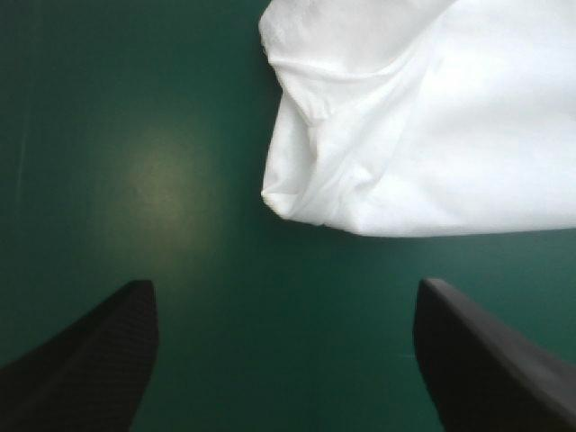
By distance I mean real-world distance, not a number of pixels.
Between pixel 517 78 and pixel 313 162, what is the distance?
0.338 ft

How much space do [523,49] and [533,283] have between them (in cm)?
11.0

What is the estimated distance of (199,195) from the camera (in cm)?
22.9

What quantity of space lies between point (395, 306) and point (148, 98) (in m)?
0.16

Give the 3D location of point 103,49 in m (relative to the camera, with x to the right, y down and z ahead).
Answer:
(-0.091, -0.073, 0.226)

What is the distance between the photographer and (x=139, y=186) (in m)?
0.23

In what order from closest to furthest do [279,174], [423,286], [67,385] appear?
[67,385], [423,286], [279,174]

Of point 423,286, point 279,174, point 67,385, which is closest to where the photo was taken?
point 67,385

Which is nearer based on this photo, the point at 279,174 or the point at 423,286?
the point at 423,286

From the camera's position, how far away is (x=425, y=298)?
0.11m

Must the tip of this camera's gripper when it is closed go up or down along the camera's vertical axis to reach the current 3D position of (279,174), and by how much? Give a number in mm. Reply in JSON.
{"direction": "up", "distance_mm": 41}

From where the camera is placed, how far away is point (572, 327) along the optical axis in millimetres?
215

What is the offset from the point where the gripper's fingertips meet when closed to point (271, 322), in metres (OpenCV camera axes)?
(-0.008, 0.036, 0.113)

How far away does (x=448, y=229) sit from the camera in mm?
209

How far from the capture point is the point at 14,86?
0.767 feet

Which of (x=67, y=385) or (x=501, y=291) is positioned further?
(x=501, y=291)

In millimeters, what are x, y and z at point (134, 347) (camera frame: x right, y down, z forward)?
(-35, 36, 104)

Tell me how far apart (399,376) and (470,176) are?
0.349 ft

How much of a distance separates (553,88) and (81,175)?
23.4cm

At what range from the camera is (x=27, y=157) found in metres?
0.24

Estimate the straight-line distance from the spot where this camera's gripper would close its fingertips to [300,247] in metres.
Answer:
0.11

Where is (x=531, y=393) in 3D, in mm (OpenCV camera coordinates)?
(38, 31, 69)

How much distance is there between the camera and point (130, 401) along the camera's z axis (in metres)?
0.10

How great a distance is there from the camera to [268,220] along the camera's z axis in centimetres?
22.6

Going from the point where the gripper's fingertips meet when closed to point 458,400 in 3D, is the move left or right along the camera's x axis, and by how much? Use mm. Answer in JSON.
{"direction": "right", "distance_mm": 35}

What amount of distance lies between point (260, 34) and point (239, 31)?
0.040 ft

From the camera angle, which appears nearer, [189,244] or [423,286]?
[423,286]
